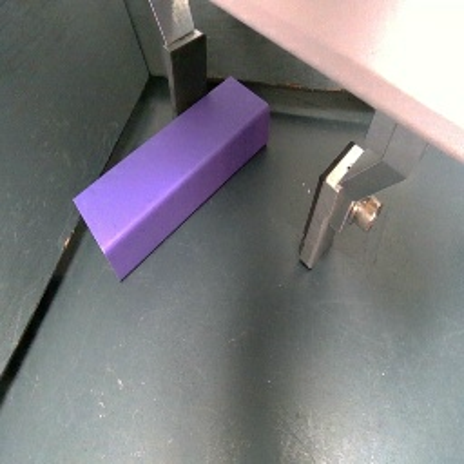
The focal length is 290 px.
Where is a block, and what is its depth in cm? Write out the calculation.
Location: (144, 198)
Edge pixels: (97, 240), (252, 93)
Size in the image = √((252 - 97)² + (240 - 93)²) = 214 px
Physical size ≈ 9.9 cm
Distance = focal length · physical size / size in the image = 290 · 9.9 / 214 = 13.4 cm
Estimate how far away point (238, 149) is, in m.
0.15
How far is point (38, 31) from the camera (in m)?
0.14
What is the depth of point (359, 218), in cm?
11.6
